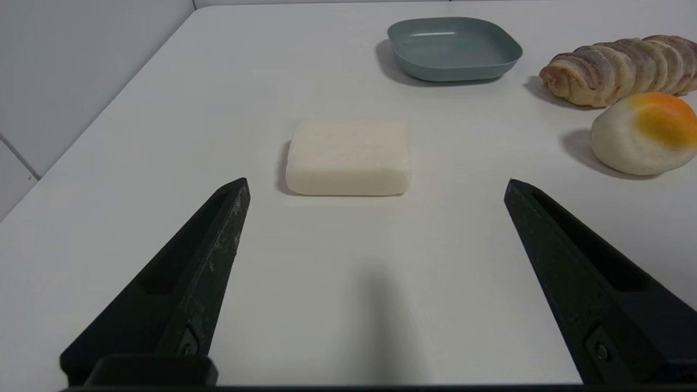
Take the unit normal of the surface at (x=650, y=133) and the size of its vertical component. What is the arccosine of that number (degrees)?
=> 50
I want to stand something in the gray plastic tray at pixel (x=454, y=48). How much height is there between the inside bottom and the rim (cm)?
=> 2.0
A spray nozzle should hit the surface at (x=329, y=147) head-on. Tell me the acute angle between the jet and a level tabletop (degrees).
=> 87
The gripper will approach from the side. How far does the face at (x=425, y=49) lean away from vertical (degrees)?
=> 82
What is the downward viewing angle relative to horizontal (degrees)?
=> 45
